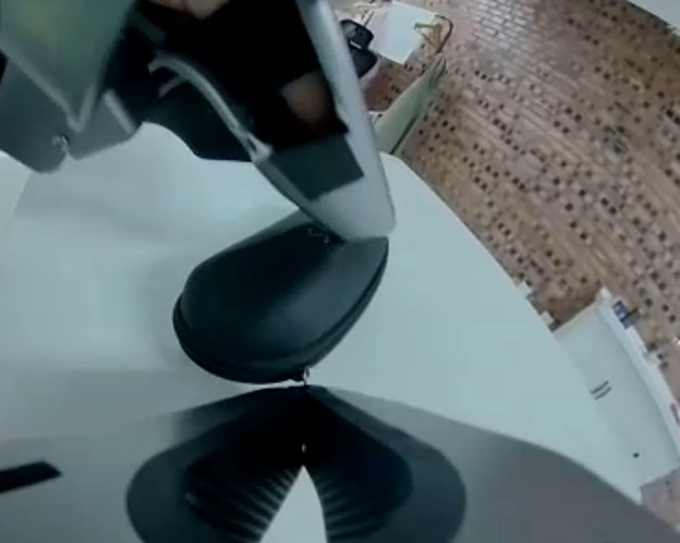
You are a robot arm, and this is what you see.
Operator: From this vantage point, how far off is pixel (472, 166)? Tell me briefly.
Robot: It's about 1.96m away.
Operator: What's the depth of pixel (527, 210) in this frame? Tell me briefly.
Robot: It's 1.71m away.
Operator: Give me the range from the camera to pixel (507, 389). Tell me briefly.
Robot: Maybe 0.27m.
